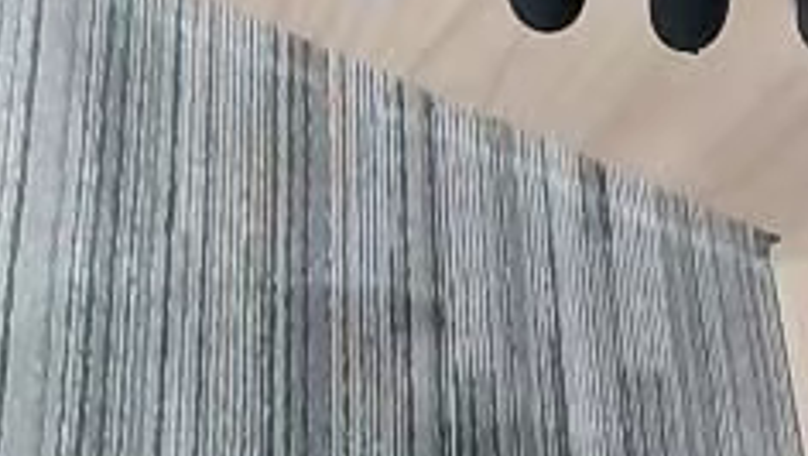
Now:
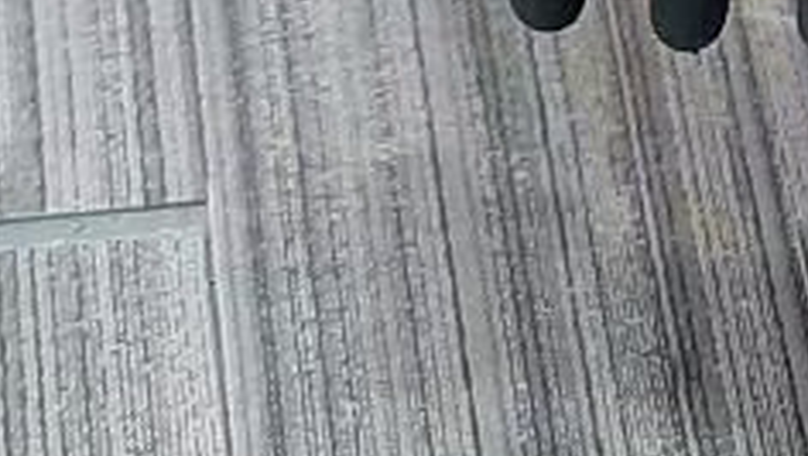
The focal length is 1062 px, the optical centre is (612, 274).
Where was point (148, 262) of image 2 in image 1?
out of view
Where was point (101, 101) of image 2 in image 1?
out of view
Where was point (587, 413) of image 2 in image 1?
out of view
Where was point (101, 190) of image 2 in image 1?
out of view
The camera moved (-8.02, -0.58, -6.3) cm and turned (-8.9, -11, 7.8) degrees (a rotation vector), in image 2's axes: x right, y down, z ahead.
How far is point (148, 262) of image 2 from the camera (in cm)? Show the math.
In image 1: out of view, so can't triangulate
Depth ≈ 53.9 cm
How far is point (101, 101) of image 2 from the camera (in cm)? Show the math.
In image 1: out of view, so can't triangulate
Depth ≈ 55.3 cm
